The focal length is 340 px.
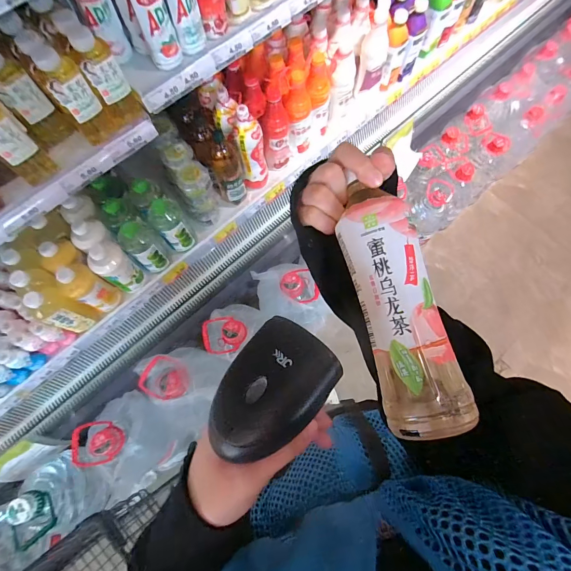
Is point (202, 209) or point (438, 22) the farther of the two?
point (438, 22)

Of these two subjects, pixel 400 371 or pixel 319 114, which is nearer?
pixel 400 371

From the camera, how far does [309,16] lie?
1.15m

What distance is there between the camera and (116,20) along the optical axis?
70.8 centimetres

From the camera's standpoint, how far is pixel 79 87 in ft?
2.13

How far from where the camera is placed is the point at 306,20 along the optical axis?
1156 mm

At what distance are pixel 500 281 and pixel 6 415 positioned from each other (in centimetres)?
198.0

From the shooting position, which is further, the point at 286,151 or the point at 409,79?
the point at 409,79

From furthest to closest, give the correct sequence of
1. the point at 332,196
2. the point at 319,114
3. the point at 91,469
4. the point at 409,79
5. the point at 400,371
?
the point at 409,79 → the point at 319,114 → the point at 91,469 → the point at 332,196 → the point at 400,371

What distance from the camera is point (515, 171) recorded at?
5.295ft

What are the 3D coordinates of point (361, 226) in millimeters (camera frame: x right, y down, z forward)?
(57, -44, 256)

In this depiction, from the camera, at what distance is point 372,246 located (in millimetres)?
252

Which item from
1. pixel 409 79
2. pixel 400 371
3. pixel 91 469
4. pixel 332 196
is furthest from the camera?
pixel 409 79

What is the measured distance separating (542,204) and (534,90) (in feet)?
1.67

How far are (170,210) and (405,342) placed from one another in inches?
38.75

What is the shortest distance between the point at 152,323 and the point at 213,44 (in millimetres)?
836

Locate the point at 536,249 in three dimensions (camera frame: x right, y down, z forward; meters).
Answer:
(1.194, -0.173, 1.618)

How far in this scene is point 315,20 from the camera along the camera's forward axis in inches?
45.01

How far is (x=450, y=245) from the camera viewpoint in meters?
1.59

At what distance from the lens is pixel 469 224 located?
159.3 centimetres

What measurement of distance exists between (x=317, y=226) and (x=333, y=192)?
0.101ft

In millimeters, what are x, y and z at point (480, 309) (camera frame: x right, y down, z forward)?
(902, 111, 1577)

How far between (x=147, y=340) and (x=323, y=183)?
3.500 feet
